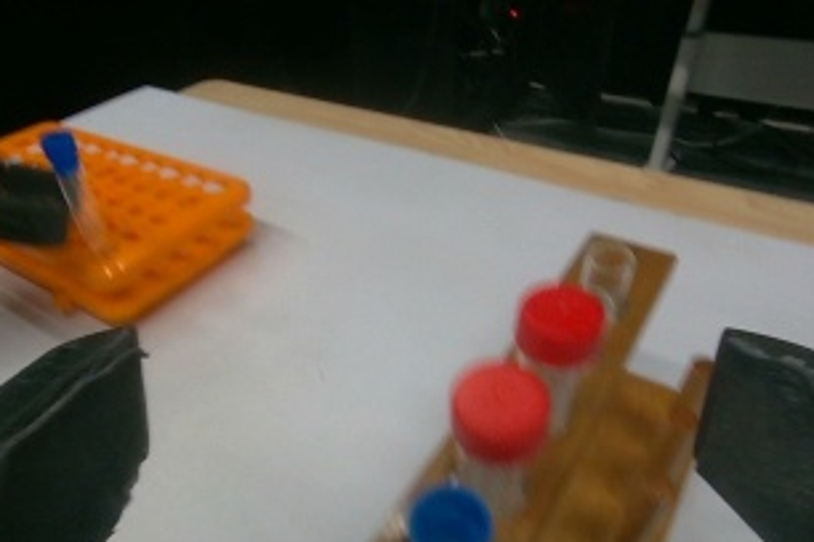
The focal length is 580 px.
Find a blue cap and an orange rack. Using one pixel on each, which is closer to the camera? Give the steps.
Blue cap: at (450, 516), depth ≈ 11.3 cm
Orange rack: at (176, 219), depth ≈ 35.5 cm
Comparison: 11.3 < 35.5
Closer to the camera: blue cap
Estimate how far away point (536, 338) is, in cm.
13.8
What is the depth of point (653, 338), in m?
0.314
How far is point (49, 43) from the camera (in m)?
1.102
